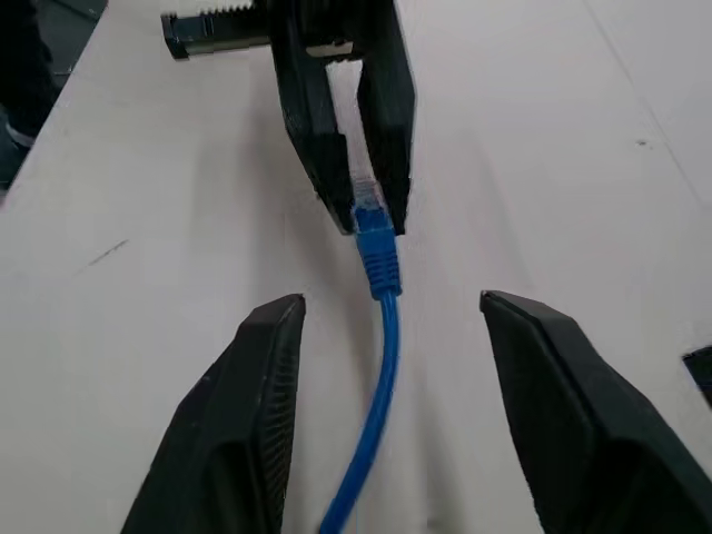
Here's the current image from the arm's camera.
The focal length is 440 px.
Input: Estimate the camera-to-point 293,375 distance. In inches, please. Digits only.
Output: 3.4
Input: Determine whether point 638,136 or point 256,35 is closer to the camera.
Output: point 256,35
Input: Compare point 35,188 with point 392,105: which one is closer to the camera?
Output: point 392,105
